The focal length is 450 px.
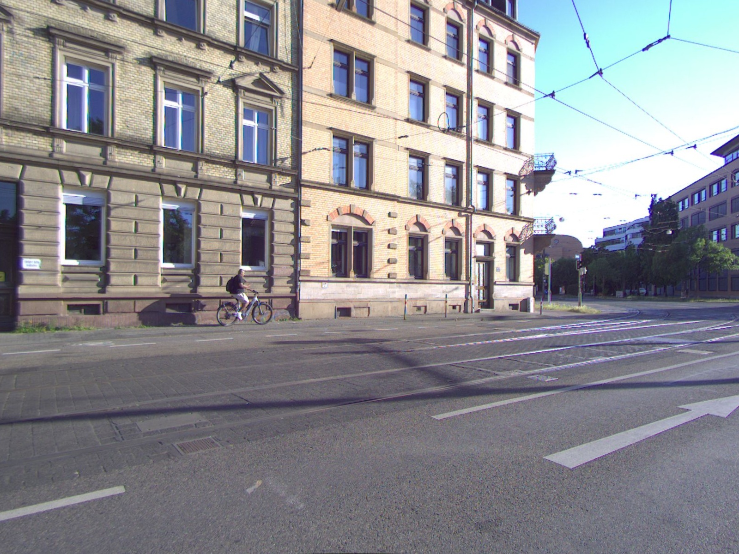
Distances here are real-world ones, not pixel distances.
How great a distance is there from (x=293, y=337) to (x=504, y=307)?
15.2 metres

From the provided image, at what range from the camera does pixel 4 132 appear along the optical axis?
1172cm

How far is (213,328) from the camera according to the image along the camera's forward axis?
1216 centimetres

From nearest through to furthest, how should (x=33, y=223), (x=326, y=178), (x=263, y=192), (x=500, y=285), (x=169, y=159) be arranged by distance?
(x=33, y=223), (x=169, y=159), (x=263, y=192), (x=326, y=178), (x=500, y=285)

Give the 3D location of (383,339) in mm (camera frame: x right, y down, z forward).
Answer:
(316, 1375, 10487)

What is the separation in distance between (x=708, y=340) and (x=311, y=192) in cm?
1283

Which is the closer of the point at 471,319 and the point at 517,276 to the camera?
the point at 471,319

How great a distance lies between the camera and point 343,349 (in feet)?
28.4

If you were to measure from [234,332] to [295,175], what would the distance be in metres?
7.47

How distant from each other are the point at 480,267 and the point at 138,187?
16.6 m

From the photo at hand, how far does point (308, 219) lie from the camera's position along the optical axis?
17232 millimetres

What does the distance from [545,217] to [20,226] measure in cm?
2547

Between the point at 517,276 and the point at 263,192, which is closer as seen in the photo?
the point at 263,192

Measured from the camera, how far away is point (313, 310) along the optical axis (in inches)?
679

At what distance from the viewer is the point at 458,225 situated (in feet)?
74.2

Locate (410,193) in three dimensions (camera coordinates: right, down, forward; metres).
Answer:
(1.84, -3.60, 20.55)

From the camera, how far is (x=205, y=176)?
586 inches

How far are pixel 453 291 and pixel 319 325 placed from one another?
10.5 m

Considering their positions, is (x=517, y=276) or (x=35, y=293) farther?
(x=517, y=276)

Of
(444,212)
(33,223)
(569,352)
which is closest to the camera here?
(569,352)

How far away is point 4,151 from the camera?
11.7 meters

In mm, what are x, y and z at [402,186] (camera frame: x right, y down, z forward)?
(1447, -3882, 20314)

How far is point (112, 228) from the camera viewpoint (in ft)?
43.2
